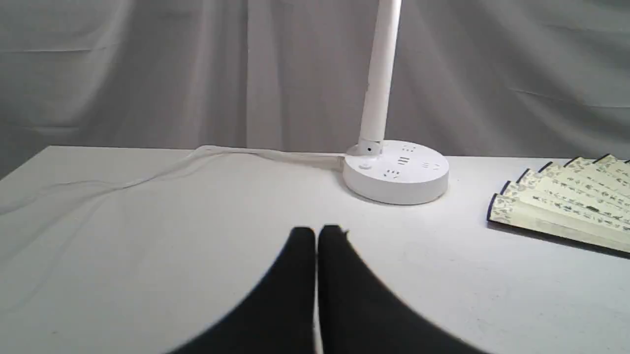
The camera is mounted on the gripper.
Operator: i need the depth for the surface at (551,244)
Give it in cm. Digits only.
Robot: 49.5
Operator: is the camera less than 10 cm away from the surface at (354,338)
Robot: Yes
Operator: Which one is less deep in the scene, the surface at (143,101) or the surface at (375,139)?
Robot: surface at (375,139)
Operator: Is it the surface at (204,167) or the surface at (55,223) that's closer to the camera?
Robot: surface at (55,223)
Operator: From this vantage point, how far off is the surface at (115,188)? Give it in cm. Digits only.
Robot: 59.5
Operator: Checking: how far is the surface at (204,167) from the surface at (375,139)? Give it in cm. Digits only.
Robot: 25.5
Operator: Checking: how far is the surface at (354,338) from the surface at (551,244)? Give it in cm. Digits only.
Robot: 50.9
